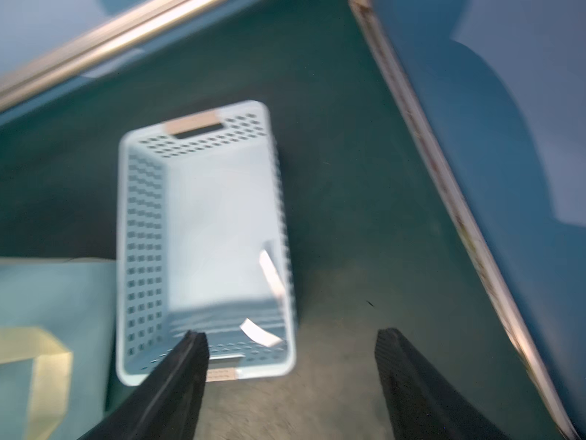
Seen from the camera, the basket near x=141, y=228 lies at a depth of 0.356m.
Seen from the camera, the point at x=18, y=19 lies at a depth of 0.353m.
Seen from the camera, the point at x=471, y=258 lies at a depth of 0.323m.
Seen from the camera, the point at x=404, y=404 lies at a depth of 0.076m.
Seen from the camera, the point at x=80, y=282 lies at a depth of 0.315m.
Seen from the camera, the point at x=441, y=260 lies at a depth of 0.327m.
